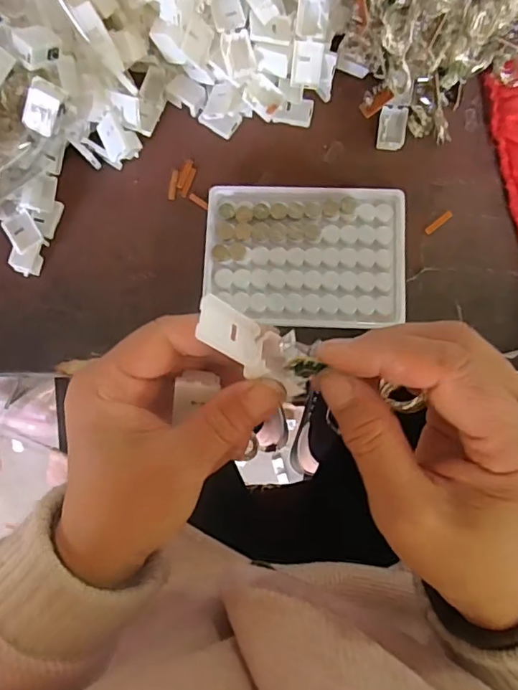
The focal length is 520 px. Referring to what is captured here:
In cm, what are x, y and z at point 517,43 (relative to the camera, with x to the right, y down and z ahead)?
(17.6, -20.6, 35.8)

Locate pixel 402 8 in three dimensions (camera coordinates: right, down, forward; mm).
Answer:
(87, -204, 317)

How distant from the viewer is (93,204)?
37.2cm

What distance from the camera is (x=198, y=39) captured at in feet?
1.107

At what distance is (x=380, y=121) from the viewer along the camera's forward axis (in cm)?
36.2

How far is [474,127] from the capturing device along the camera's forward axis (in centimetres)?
36.6

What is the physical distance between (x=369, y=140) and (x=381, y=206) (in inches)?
2.03

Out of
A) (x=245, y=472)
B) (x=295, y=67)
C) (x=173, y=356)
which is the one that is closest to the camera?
(x=173, y=356)

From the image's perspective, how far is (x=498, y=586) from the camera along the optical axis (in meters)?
0.199

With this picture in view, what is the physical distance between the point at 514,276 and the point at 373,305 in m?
0.097

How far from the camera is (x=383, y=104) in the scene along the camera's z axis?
1.120 feet

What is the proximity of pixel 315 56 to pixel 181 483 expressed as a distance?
283mm

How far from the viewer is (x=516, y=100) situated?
1.176 feet

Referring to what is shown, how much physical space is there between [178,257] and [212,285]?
37mm

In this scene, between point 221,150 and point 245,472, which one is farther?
point 245,472

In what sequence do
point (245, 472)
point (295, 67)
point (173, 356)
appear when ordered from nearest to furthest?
1. point (173, 356)
2. point (295, 67)
3. point (245, 472)

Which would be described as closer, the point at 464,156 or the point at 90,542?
the point at 90,542

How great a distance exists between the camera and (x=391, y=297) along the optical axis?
1.116 feet

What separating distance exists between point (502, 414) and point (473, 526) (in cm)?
4.1

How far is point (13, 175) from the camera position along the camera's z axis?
32.0 centimetres

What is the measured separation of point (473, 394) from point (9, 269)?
1.029 ft

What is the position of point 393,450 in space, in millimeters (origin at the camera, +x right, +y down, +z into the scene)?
(49, 38, 189)
